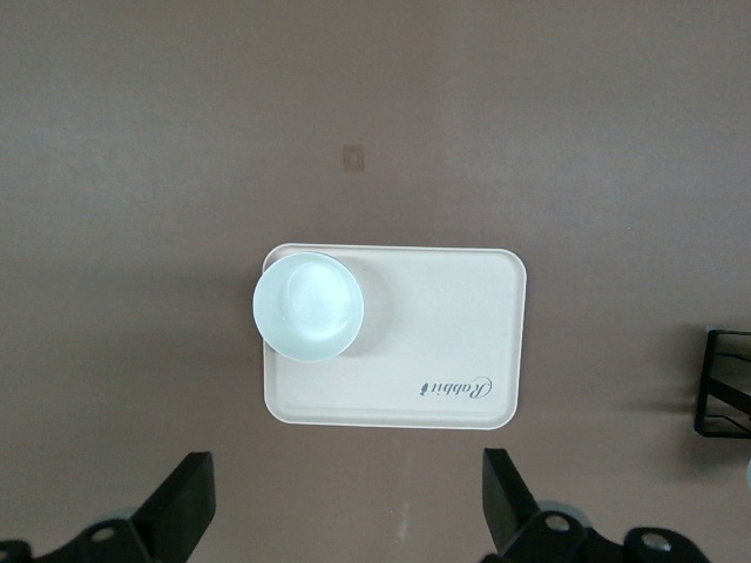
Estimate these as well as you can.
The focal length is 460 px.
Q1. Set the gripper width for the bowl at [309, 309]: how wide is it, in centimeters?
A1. 11.9 cm

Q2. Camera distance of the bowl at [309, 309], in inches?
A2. 20.9 in

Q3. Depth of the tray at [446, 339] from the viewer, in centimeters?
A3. 54.5 cm

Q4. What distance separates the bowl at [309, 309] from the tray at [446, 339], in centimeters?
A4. 16.7 cm

